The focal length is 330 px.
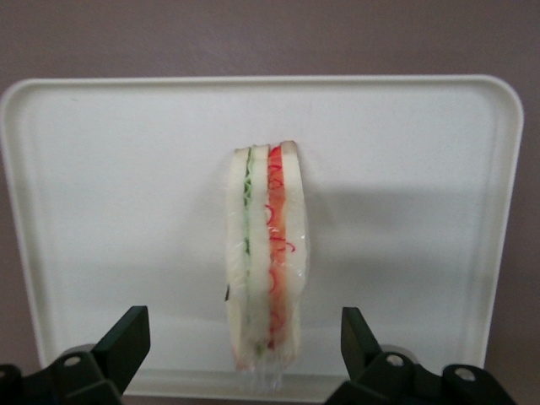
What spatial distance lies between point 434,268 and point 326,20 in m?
0.20

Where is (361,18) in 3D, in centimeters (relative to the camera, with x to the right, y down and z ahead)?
(6.2, -13.1, 22.6)

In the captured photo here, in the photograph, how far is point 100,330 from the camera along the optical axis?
290mm

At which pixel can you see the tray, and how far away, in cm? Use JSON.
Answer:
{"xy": [102, 186], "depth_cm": 26.1}

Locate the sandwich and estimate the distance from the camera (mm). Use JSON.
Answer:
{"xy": [267, 262], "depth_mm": 185}

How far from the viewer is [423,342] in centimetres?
27.6

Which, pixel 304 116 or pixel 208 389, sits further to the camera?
pixel 208 389

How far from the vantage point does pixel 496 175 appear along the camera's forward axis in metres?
0.24

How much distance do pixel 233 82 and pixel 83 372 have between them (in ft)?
0.65

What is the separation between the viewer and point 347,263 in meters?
0.26

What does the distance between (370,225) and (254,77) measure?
0.14m

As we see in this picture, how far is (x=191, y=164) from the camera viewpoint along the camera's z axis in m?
0.25

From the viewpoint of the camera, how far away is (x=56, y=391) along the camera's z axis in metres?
0.09

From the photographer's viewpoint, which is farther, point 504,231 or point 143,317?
point 504,231

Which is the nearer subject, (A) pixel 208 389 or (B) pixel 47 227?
(B) pixel 47 227

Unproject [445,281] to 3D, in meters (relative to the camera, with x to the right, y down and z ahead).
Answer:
(0.140, 0.060, 0.263)

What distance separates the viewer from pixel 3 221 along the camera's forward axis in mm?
274

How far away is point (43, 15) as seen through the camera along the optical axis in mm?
237

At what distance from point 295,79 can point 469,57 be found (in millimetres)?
122
